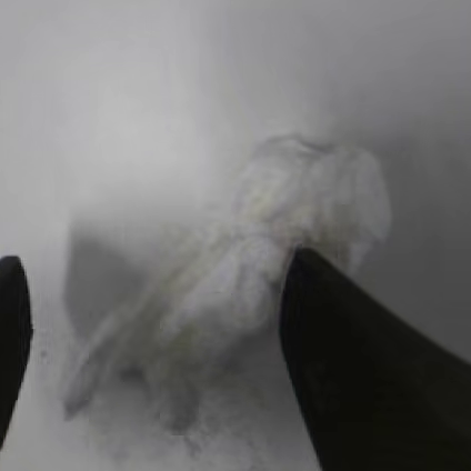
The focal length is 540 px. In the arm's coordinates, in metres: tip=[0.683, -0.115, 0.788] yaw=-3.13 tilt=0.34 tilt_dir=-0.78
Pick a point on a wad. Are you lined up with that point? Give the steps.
Wad: pixel (249, 270)
Spot straight below the gripper: (162, 288)
Offset right in the picture ≈ 0.019 m
Offset up in the picture ≈ 0.006 m
Picture right, in the arm's axes = (cos(yaw), sin(yaw)) = (cos(-3.13), sin(-3.13)) = (-1.000, -0.012)
Picture up, in the arm's axes = (-sin(yaw), cos(yaw)) = (0.012, -1.000)
Move = offset right × picture right + offset up × picture up = 0.019 × (-1.000, -0.012) + 0.006 × (0.012, -1.000) = (-0.019, -0.006) m
Goal = tip + move = (0.683, -0.115) + (-0.019, -0.006) = (0.664, -0.121) m
Length of the move = √((-0.019)² + (-0.006)²) = 0.01992 m
Lined up (within 0.02 m)? 0.01992 < 0.02, so yes
